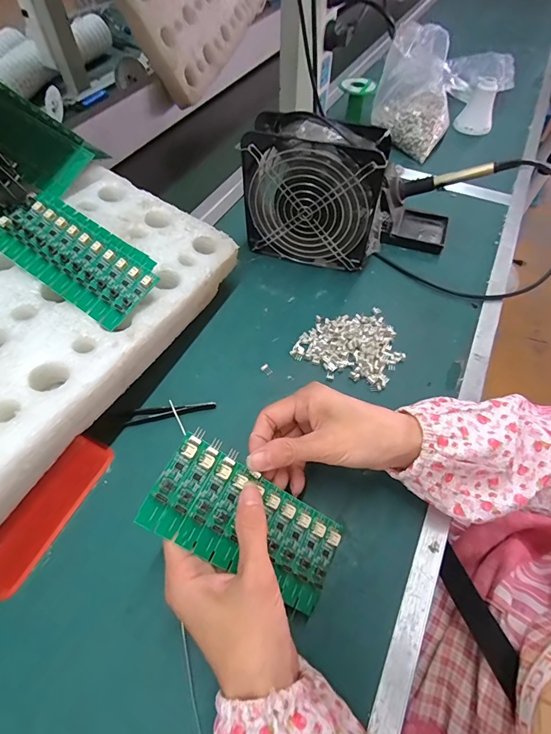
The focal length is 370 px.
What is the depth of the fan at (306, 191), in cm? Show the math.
Edges: (314, 115), (315, 266)
True size: about 17.7 cm
Size in pixels = sqrt((315 - 314)^2 + (266 - 115)^2) = 151 px
Distance from the camera = focal length * true size / size in pixels = 370 * 17.7 / 151 = 43.4 cm
